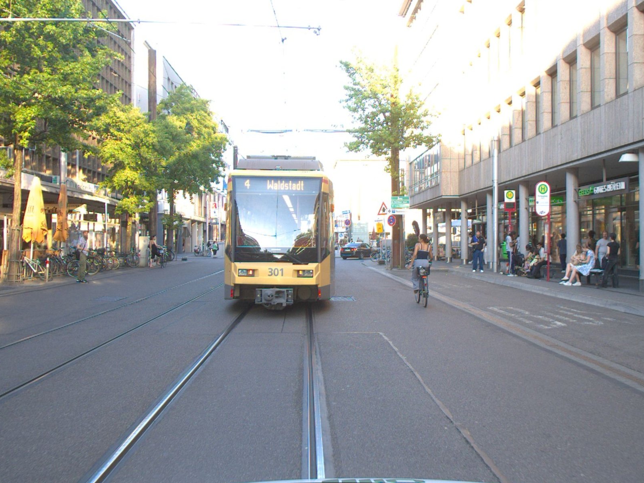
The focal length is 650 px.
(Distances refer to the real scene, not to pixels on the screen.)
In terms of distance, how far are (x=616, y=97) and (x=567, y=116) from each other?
348cm

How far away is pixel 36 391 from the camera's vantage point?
6.97 meters

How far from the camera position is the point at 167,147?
3443 centimetres

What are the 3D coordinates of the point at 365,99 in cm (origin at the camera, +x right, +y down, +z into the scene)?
(239, -743, 3553)

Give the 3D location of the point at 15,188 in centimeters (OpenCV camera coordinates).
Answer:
(-1167, -192, 2502)

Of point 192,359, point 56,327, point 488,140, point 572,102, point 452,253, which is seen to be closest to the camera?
point 192,359

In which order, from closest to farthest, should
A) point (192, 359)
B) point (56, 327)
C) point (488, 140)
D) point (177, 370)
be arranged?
point (177, 370) → point (192, 359) → point (56, 327) → point (488, 140)

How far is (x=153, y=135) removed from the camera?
3364 centimetres

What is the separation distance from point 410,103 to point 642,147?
65.5 ft

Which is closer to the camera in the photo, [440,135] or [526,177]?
[526,177]

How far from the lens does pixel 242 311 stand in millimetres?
14805

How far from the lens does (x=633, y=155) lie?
17960 mm

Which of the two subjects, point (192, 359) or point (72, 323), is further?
point (72, 323)

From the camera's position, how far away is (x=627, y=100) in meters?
17.9

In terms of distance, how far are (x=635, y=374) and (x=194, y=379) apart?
537 cm

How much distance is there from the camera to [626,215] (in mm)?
25274

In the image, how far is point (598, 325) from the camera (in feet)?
39.1

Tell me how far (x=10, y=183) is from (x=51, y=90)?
234 inches

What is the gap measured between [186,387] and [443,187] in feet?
107

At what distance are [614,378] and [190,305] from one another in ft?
35.8

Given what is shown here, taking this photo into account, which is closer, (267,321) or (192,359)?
(192,359)

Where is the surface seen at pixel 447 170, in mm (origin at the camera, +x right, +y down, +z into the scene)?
(7427, -4011, 38187)

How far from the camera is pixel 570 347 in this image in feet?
32.6
